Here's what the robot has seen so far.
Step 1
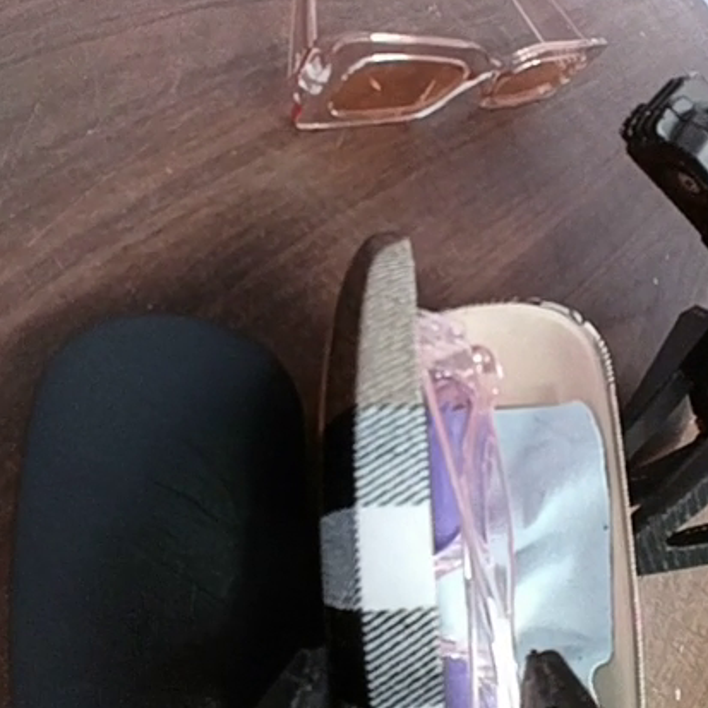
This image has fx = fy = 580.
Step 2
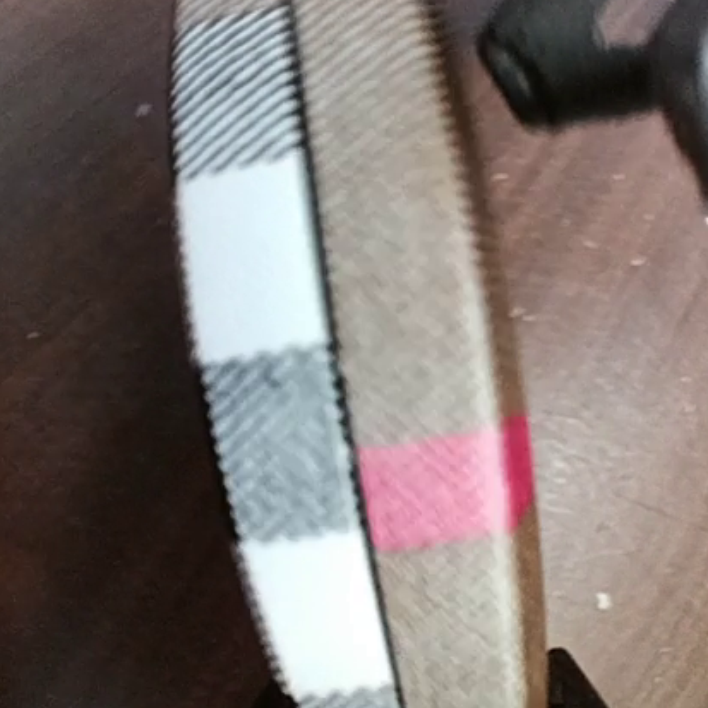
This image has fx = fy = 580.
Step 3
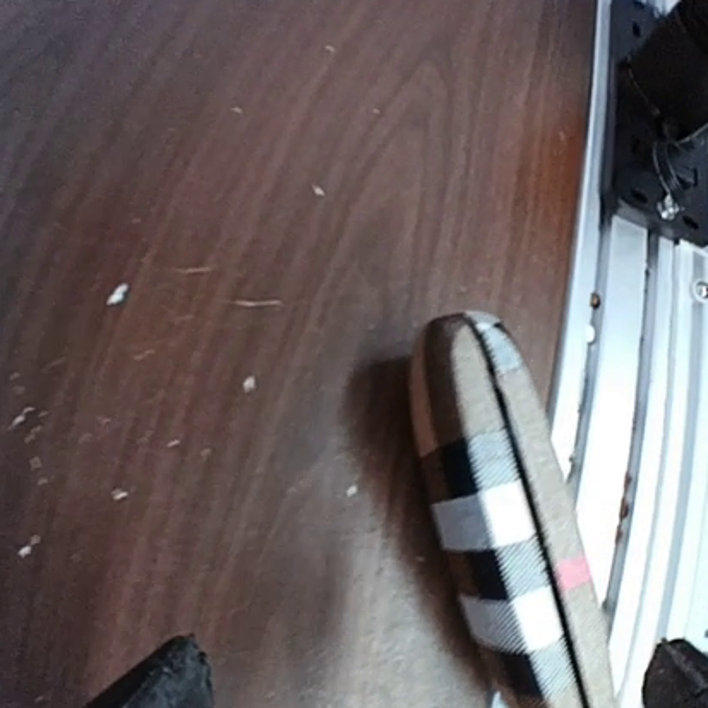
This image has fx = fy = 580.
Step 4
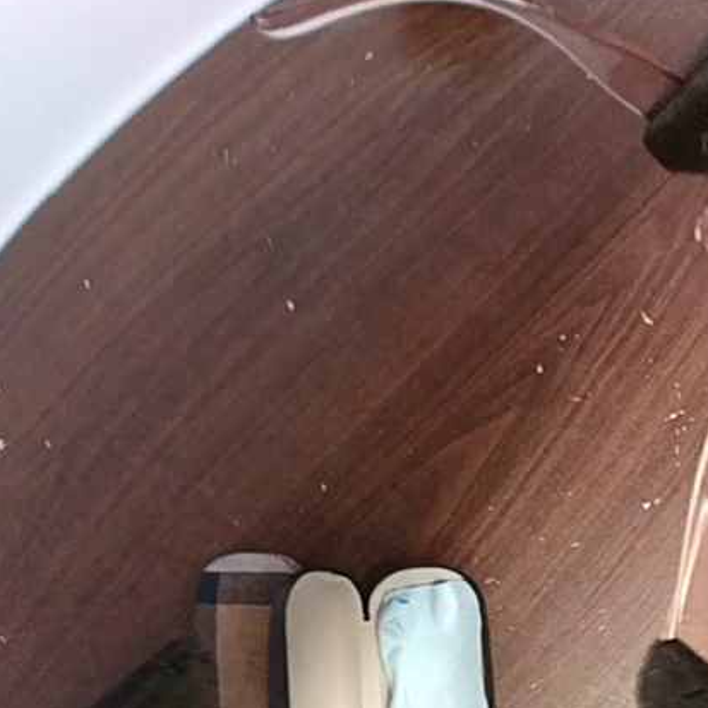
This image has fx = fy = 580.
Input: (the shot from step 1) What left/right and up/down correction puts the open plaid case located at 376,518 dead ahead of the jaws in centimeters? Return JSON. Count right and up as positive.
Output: {"right_cm": -1, "up_cm": 3}
